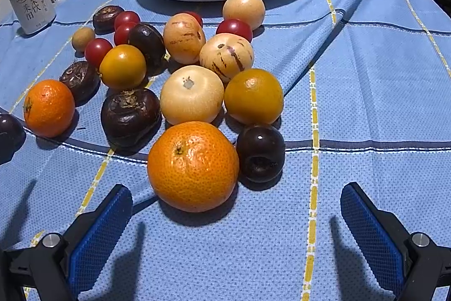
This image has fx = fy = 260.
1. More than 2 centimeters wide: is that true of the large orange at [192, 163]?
Yes
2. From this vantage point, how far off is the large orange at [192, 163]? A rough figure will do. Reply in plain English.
Its depth is about 11 centimeters.
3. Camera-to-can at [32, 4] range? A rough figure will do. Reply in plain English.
Somewhere near 27 centimeters.
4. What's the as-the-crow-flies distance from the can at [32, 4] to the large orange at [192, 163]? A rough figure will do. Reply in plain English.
roughly 38 centimeters
